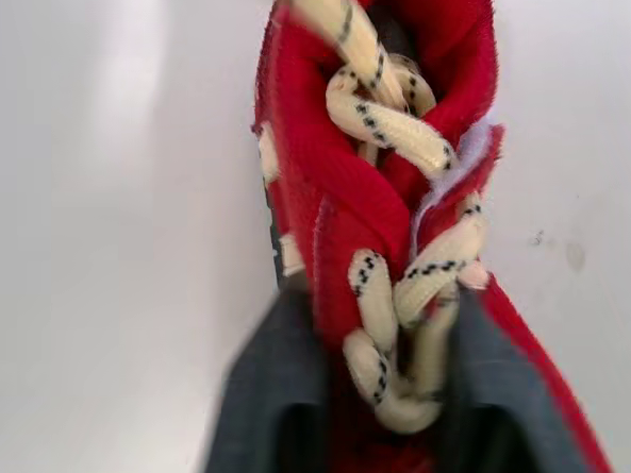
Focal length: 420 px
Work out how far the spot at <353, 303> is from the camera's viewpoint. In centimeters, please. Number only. 6.6
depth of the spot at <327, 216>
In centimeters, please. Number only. 6.7
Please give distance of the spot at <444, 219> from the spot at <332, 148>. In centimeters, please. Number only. 2.2
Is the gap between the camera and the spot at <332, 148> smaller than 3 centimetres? no
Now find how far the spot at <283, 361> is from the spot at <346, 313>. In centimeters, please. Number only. 1.2
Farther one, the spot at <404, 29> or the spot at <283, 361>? spot at <404, 29>
